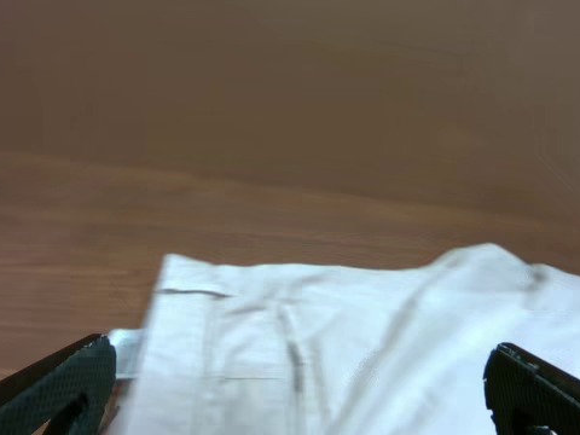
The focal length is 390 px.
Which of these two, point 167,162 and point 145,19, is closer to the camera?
point 145,19

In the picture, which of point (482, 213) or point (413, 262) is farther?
point (482, 213)

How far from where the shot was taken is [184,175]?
1.945 feet

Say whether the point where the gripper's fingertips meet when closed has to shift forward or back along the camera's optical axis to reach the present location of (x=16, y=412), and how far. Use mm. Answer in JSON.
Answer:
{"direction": "back", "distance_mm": 30}

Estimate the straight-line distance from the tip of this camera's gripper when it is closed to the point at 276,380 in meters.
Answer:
0.18

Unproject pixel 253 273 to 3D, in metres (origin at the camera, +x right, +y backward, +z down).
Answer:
(-0.033, -0.352, 0.050)

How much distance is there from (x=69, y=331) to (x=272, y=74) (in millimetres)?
394

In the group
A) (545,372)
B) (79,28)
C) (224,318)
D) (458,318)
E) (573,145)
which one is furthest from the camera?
(573,145)

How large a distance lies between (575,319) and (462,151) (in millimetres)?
317

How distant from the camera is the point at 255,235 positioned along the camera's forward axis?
482 millimetres

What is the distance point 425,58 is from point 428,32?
0.03m

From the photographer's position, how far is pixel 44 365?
75 millimetres

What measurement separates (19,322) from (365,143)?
48.2 cm

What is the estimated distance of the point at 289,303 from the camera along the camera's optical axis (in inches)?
12.65

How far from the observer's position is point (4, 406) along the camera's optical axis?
63 millimetres

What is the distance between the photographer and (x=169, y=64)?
519mm

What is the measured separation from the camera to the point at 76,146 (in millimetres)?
567

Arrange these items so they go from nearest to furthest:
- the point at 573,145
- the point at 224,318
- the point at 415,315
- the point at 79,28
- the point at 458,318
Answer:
the point at 224,318
the point at 415,315
the point at 458,318
the point at 79,28
the point at 573,145

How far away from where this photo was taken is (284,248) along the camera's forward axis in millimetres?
469

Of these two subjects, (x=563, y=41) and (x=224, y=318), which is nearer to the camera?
(x=224, y=318)

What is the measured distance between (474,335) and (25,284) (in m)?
0.40

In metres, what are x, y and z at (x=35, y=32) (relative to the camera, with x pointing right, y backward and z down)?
(-0.308, -0.484, -0.225)

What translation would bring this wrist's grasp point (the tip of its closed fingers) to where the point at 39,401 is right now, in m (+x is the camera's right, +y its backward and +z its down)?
(-0.047, 0.025, -0.002)

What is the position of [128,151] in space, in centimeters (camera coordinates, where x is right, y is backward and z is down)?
(-23.3, -57.7, -9.6)

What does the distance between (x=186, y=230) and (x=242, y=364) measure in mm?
238

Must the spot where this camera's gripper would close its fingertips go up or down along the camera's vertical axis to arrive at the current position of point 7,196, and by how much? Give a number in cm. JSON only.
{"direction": "up", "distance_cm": 5.9}

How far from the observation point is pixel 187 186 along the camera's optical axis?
567mm
